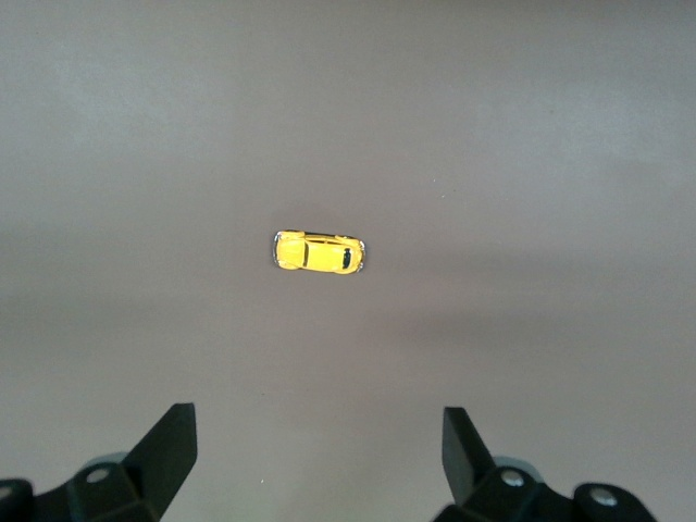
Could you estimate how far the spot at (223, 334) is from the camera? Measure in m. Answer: The camera is 0.554 metres from the spot at (223, 334).
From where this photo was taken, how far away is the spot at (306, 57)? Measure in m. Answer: The camera is 0.483 metres from the spot at (306, 57).
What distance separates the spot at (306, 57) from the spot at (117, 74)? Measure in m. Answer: Somewhere around 0.215 metres.
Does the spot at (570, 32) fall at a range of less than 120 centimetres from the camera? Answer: Yes.
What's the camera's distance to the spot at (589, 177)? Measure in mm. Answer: I'd say 533 millimetres.
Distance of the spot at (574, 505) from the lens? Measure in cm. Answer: I'd estimate 9.8 centimetres.
